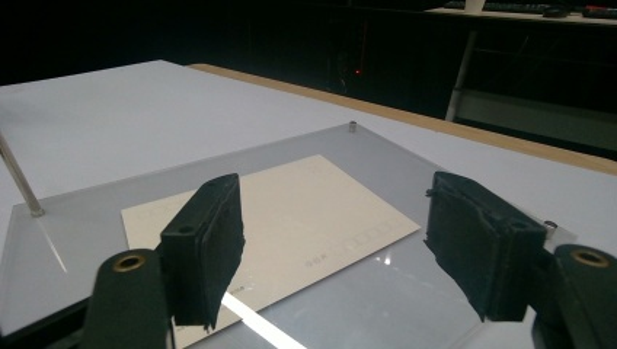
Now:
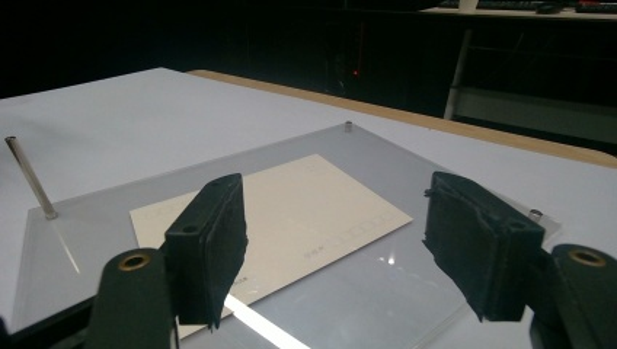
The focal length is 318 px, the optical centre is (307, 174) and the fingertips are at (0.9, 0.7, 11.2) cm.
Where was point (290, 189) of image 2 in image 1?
[291, 191]
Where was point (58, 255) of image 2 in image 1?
[44, 254]
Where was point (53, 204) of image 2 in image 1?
[39, 200]
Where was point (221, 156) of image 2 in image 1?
[219, 154]
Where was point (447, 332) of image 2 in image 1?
out of view
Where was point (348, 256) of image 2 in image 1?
[353, 266]
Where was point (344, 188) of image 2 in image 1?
[347, 191]
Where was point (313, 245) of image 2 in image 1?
[316, 250]
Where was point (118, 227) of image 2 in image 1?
[108, 226]
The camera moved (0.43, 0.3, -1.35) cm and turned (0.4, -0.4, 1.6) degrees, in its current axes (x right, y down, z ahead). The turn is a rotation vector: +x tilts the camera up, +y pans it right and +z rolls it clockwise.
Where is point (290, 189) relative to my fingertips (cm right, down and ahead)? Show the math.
Same point in image 1: (291, 191)
Lens distortion: small
Corrected for the turn = (291, 191) rotated by (-0.4, 0.4, -1.6) degrees = (294, 194)
Parallax in y = 194 - 189 = 5 px, too small to triangulate
Estimated depth ~ 28.5 cm
Right of the camera = (x - centre x) * depth / focal length = (290 - 307) * 28.5 / 318 = -1.5 cm
Down from the camera = (y - centre y) * depth / focal length = (189 - 174) * 28.5 / 318 = 1.3 cm
Offset = (right, down, depth) - fingertips = (-1.5, 1.3, 28.5) - (0.9, 0.7, 11.2) = (-2.4, 0.6, 17.3) cm
Is that point where the fingertips would close? no
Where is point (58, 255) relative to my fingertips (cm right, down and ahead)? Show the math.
Same point in image 1: (44, 254)
Lens distortion: small
Corrected for the turn = (44, 254) rotated by (-0.4, 0.4, -1.6) degrees = (50, 263)
Parallax in x = 50 - 58 = -8 px, too small to triangulate
Estimated depth ~ 21.4 cm
Right of the camera ~ -17.0 cm
Down from the camera ~ 5.5 cm
Offset = (right, down, depth) - fingertips = (-17.0, 5.5, 21.4) - (0.9, 0.7, 11.2) = (-17.9, 4.8, 10.2) cm
Is that point where the fingertips would close? no
